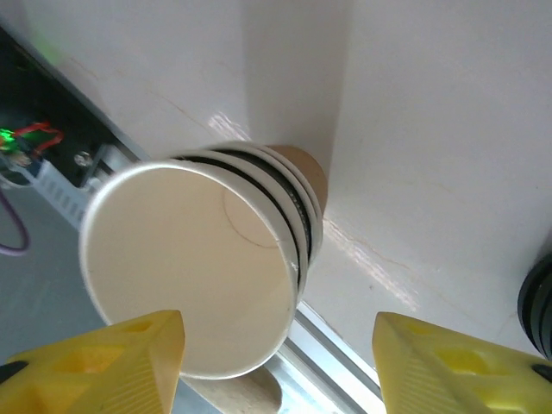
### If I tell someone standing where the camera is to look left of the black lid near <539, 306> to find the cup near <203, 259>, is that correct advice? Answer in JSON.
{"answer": "yes"}

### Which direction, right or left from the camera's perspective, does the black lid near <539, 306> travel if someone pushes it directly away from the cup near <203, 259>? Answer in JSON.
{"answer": "right"}

